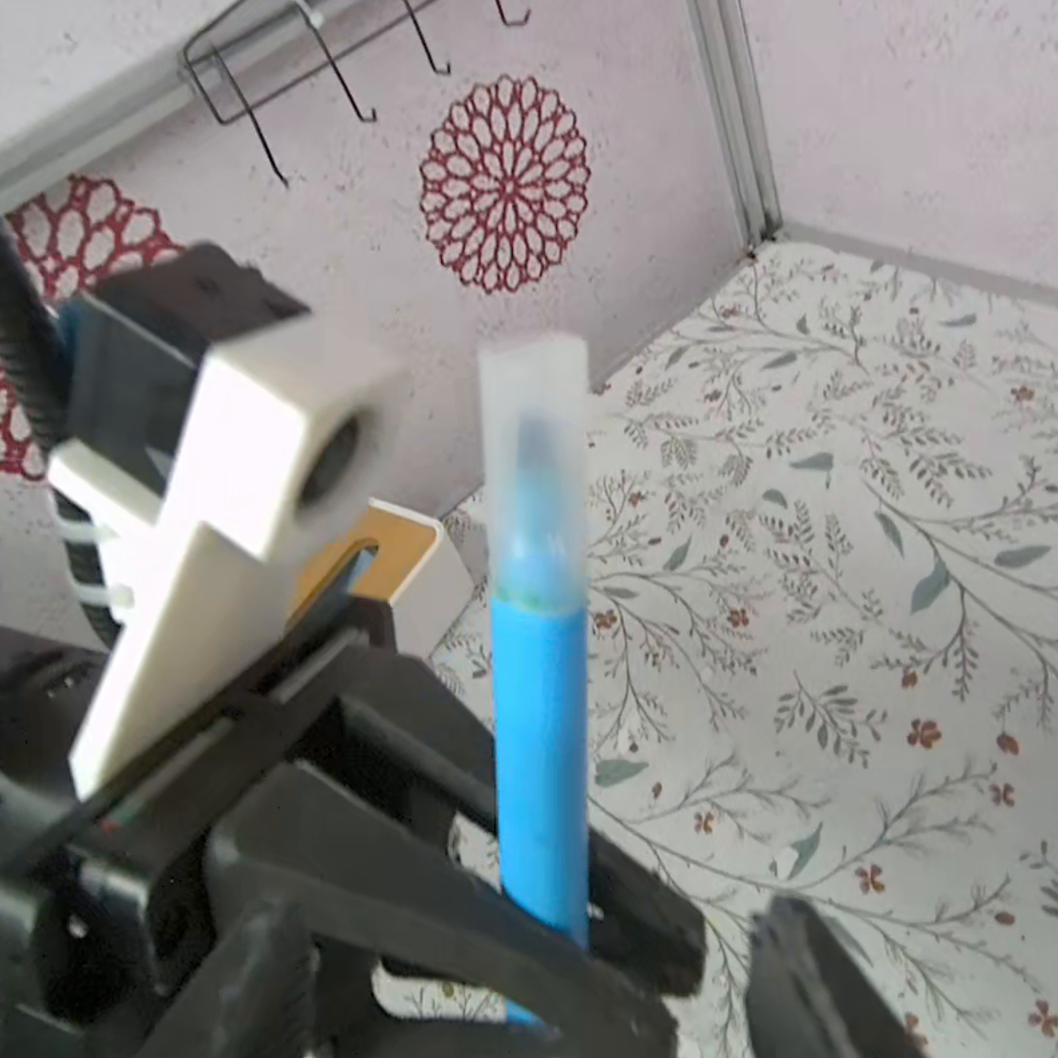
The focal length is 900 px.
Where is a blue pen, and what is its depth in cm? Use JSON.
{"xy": [526, 377], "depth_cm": 12.1}
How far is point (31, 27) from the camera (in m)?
0.550
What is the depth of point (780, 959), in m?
0.085
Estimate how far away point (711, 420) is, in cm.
70.8
